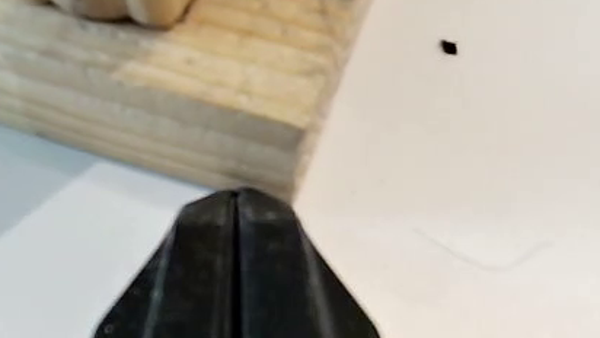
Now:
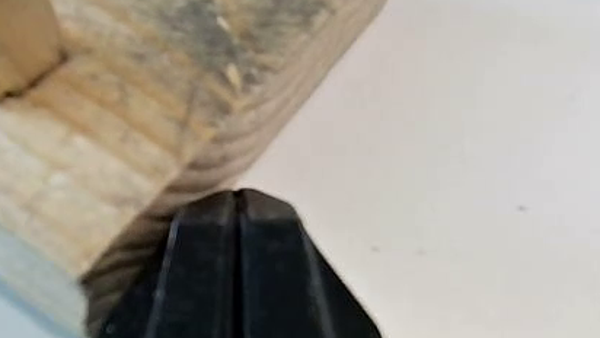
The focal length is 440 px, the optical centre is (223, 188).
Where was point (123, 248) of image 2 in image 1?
on the gripper
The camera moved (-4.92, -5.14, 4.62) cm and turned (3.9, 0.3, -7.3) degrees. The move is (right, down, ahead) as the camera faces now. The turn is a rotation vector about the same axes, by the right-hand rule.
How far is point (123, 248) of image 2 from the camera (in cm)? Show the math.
In image 1: it moves with the camera, so can't triangulate
Depth ~ 7.1 cm
